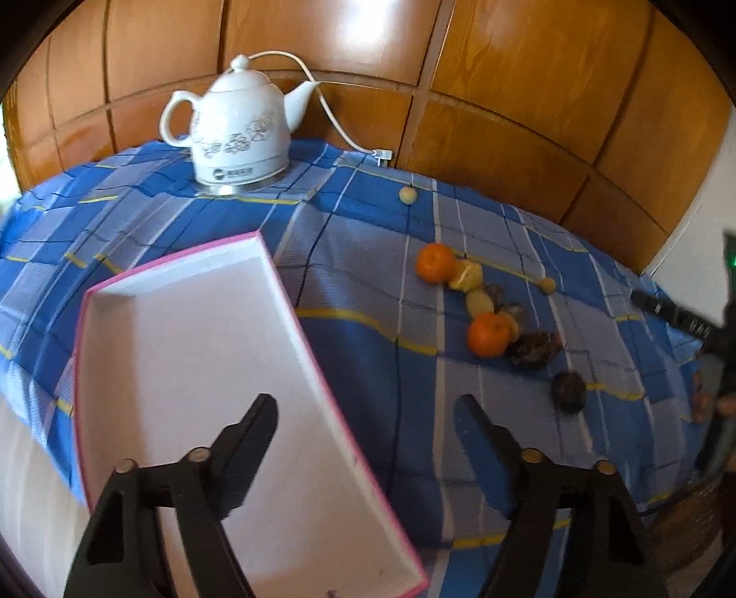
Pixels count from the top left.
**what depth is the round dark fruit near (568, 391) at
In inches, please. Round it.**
8in, roughly.

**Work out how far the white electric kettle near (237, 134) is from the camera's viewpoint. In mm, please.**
Around 269mm.

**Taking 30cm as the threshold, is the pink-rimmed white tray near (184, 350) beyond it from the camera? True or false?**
False

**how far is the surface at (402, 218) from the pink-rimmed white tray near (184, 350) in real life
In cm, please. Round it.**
Best guess: 30cm.

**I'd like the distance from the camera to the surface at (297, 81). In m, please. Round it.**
Roughly 0.36m.

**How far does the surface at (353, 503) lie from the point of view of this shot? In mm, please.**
The camera is 150mm from the surface at (353, 503).

